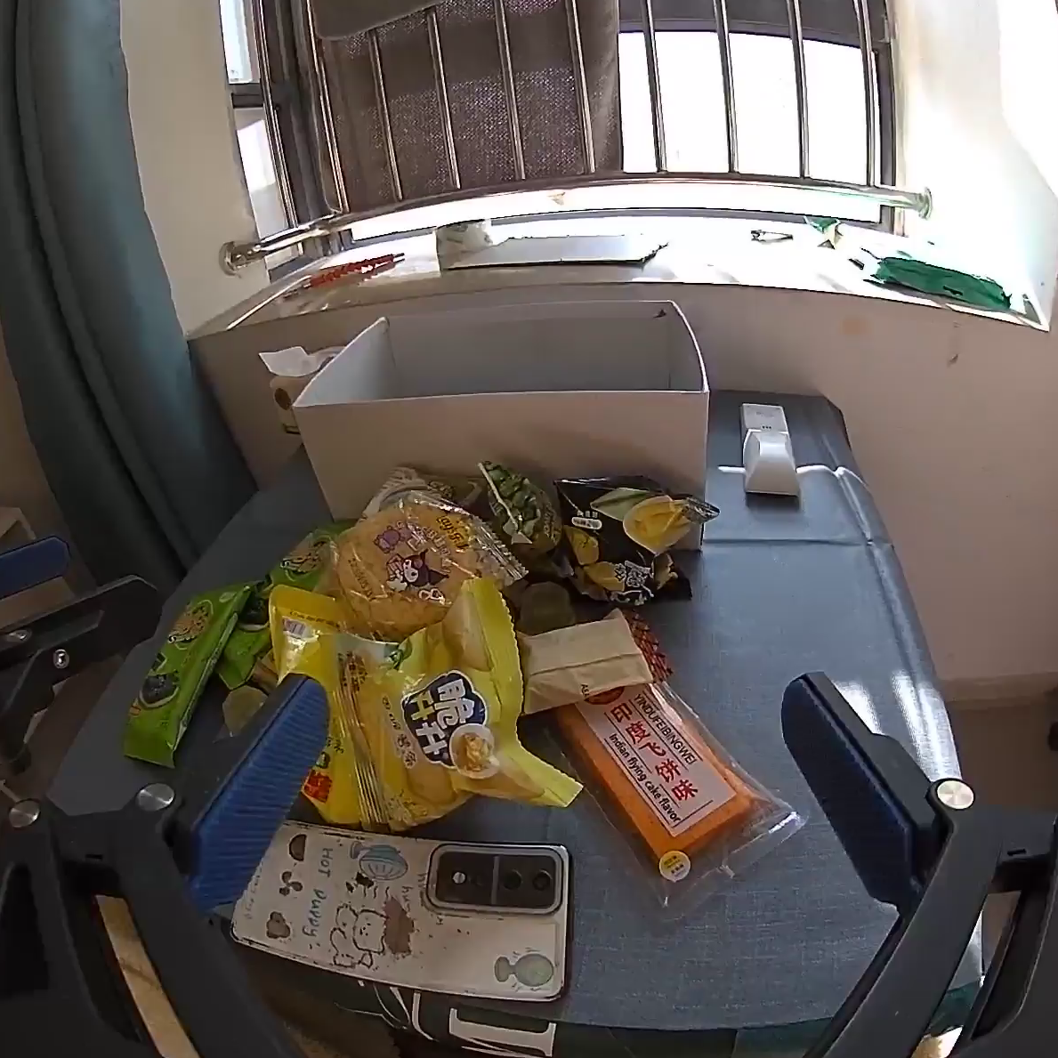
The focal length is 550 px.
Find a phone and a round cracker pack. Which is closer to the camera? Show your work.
Phone: pixel (408, 904), depth ≈ 19.6 cm
Round cracker pack: pixel (400, 566), depth ≈ 28.6 cm
Comparison: 19.6 < 28.6
Closer to the camera: phone
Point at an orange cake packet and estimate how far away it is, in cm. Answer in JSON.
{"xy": [668, 771], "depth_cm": 23.6}
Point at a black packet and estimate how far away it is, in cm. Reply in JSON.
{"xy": [632, 540], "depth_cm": 30.2}
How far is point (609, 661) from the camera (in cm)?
27.2
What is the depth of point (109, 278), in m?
0.489
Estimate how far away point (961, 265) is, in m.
0.533
